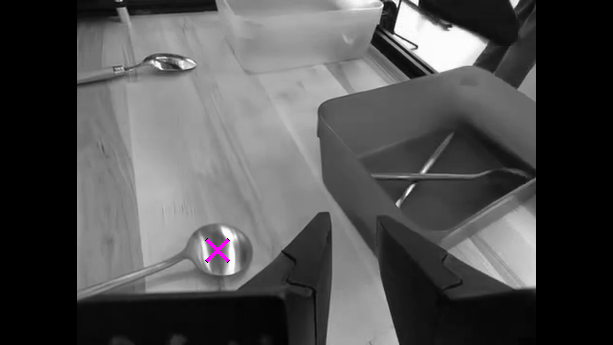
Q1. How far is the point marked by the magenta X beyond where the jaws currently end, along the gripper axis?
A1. Something like 73 mm.

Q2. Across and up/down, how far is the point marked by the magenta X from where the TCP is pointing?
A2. Slide 85 mm to the left and 61 mm down.

